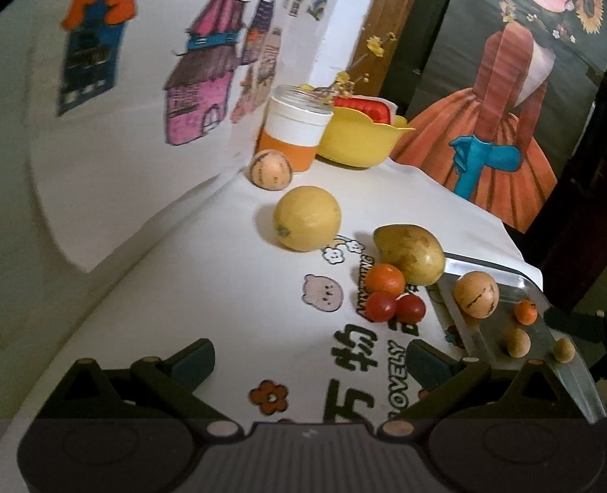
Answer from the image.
Between point (335, 340) and point (178, 77), the nearer to the camera turns out to be point (178, 77).
Between point (87, 91) and point (226, 400), the nearer to the camera turns out to be point (87, 91).
Between point (415, 366) and point (454, 61), the nearer to the camera turns out to be point (415, 366).
